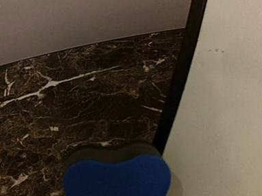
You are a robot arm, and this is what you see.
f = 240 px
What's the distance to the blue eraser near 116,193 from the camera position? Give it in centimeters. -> I'd say 7.8cm.
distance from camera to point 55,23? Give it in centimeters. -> Around 37.7cm.
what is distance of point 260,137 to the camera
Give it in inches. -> Somewhere near 3.2in.
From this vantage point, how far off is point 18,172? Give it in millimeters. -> The depth is 213mm.
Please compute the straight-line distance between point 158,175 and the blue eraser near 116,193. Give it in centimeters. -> Around 1.6cm, point to point.
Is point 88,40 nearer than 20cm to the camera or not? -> no
